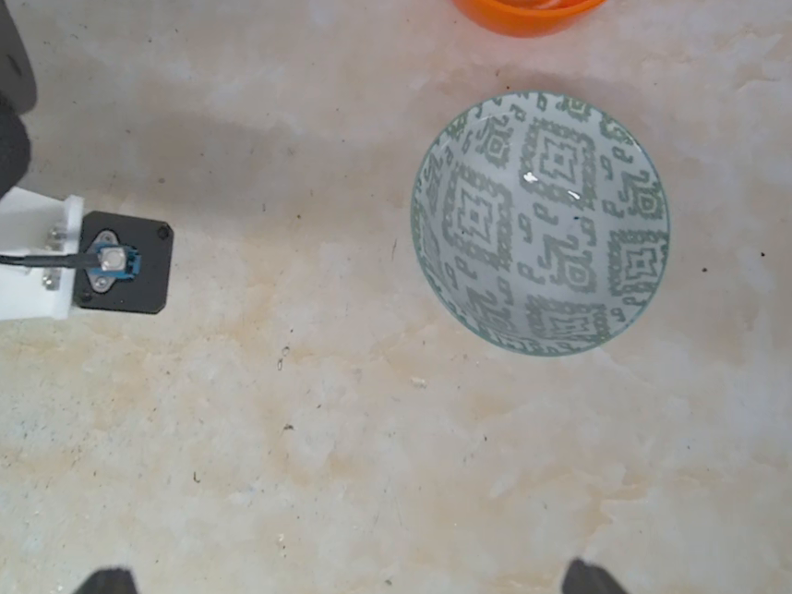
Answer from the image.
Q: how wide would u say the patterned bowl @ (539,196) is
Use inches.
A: 4.5
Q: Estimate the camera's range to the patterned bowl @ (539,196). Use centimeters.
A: 31.3
